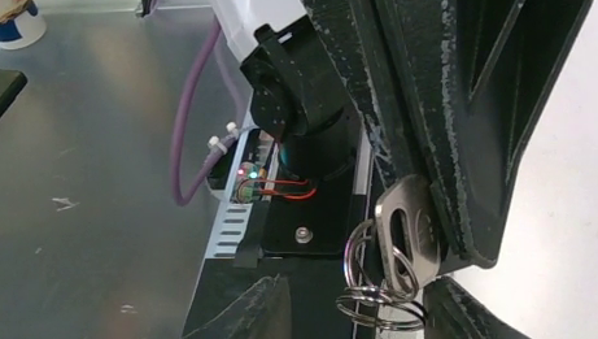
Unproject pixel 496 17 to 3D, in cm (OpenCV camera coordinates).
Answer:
(4.6, -3.6, 13.1)

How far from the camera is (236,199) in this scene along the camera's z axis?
0.501 metres

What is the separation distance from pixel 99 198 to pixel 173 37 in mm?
239

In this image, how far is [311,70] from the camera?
41.0 centimetres

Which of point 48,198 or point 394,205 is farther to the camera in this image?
point 48,198

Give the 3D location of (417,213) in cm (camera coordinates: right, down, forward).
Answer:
(2.7, 1.0, 12.5)

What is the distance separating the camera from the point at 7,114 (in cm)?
64.1

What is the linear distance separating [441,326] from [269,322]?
34mm

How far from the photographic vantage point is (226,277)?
445mm

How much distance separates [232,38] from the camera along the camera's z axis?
16.21 inches

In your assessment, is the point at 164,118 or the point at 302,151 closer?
the point at 302,151

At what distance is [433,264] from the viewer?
12.9cm

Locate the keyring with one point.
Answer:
[378, 295]

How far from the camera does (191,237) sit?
485 millimetres

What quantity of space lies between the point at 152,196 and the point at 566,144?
14.63 inches

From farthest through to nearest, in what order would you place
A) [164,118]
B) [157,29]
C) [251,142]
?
[157,29]
[164,118]
[251,142]

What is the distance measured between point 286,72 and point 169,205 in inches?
7.25

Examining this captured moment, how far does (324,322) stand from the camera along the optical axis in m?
0.404
